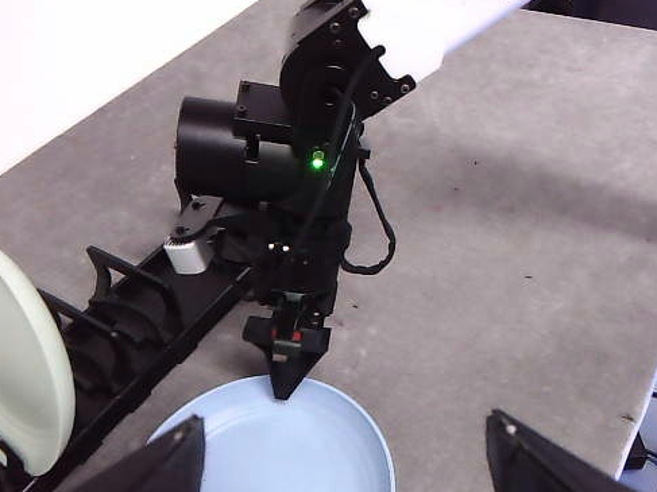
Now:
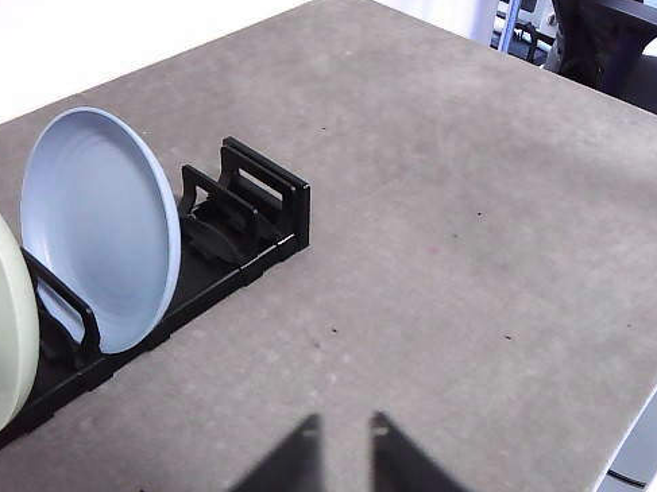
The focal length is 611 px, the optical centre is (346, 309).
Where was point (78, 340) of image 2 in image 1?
[110, 366]
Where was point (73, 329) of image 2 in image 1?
[103, 358]
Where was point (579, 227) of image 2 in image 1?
[579, 154]
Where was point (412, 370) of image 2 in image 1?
[439, 328]
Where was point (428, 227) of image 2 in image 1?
[427, 187]
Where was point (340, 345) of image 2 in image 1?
[364, 319]
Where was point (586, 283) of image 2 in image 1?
[597, 208]
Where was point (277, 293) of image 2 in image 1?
hidden
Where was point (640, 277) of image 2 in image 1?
[650, 189]
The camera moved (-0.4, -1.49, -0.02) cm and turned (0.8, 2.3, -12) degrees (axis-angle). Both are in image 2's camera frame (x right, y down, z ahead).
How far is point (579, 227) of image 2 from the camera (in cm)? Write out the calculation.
Same point in image 1: (579, 154)
Lens distortion: small
With the camera's turn undone = (579, 154) rotated by (-0.8, -2.3, 12) degrees = (576, 214)
Shift in y = 214 - 227 = -13 px
Pixels from centre = 214 - 309 = -95 px
Depth = (focal length * move down - pixels from centre * move ahead) / shift = (611 * (-1.49) - (-95) * (-0.02)) / (-13) = (-910.39 - 1.9) / (-13) = -912.29 / (-13) = 70.2 cm
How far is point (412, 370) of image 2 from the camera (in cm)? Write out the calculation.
Same point in image 1: (439, 328)
Lens distortion: small
With the camera's turn undone = (439, 328) rotated by (-0.8, -2.3, 12) degrees = (407, 353)
Shift in y = 353 - 370 = -17 px
Pixels from centre = 353 - 309 = 44 px
Depth = (focal length * move down - pixels from centre * move ahead) / shift = (611 * (-1.49) - 44 * (-0.02)) / (-17) = (-910.39 - (-0.88)) / (-17) = -909.51 / (-17) = 53.5 cm
